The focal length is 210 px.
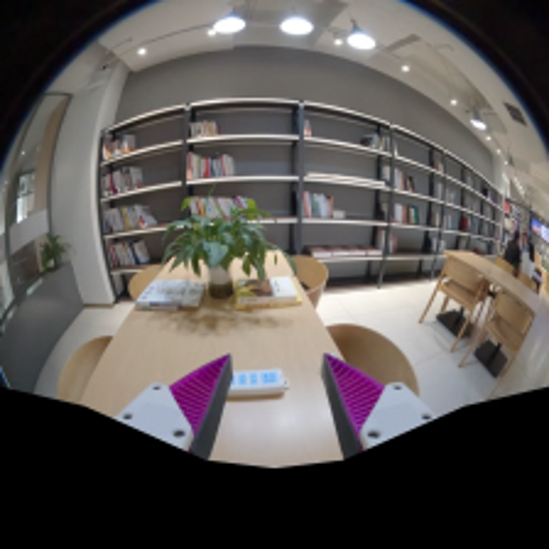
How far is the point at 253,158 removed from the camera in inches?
77.70

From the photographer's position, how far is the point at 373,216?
7.782ft

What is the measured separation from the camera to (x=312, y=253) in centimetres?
219.4

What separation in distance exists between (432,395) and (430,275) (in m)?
2.32

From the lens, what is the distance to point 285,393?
0.40 metres

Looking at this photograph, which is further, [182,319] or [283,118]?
[283,118]

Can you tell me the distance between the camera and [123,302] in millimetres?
2079

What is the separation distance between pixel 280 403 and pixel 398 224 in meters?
2.43

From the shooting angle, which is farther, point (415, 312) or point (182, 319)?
point (415, 312)

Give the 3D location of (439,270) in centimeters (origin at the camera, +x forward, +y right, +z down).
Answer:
(280.5, 277.6, -5.0)

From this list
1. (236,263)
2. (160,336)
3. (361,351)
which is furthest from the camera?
(236,263)

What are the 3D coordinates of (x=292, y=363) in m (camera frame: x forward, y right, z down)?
(0.485, 0.043, 0.217)

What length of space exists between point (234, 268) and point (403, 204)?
2.38m

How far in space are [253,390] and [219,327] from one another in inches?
10.74

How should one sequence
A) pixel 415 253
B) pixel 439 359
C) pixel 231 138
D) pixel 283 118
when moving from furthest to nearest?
pixel 415 253 > pixel 283 118 > pixel 231 138 > pixel 439 359

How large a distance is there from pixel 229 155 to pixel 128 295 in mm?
1992

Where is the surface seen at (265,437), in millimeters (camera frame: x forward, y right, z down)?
(303, -16, 297)

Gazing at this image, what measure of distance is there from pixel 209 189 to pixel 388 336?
2.20 metres

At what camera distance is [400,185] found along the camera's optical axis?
2027mm

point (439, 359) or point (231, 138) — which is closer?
point (439, 359)

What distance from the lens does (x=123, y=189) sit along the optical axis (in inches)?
66.47

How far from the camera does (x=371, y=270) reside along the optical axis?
2644 mm

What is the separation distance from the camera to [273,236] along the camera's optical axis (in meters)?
2.31
